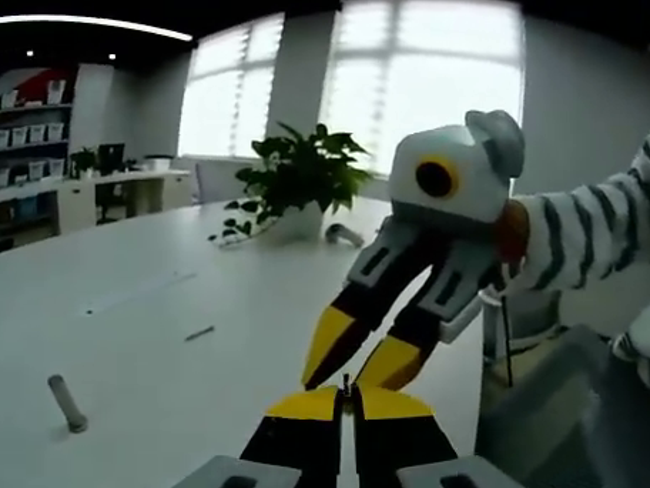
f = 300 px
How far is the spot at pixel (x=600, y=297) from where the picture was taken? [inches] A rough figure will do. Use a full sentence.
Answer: The spot at pixel (x=600, y=297) sits 65 in from the camera.
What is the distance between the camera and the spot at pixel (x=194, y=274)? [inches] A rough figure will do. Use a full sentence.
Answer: Seen from the camera, the spot at pixel (x=194, y=274) lies at a depth of 24 in.
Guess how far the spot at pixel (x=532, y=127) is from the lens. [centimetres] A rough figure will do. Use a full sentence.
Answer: From where the picture was taken, the spot at pixel (x=532, y=127) is about 179 cm away.
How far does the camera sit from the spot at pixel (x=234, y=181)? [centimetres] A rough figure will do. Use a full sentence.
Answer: The distance from the camera to the spot at pixel (x=234, y=181) is 154 cm.
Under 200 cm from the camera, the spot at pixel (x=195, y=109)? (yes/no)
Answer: No
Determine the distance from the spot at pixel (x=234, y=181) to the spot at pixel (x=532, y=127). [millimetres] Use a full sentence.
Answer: The segment joining the spot at pixel (x=234, y=181) and the spot at pixel (x=532, y=127) has a length of 2147 mm.
